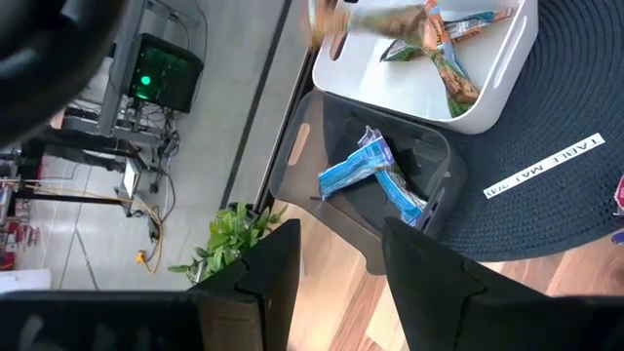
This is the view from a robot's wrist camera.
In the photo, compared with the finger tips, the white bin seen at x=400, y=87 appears higher.
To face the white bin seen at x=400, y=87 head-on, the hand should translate 92 mm right and 29 mm up.
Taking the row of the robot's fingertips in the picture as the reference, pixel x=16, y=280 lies below it.
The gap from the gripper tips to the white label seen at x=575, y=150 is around 261 mm.
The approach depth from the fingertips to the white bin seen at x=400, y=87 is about 295 mm.
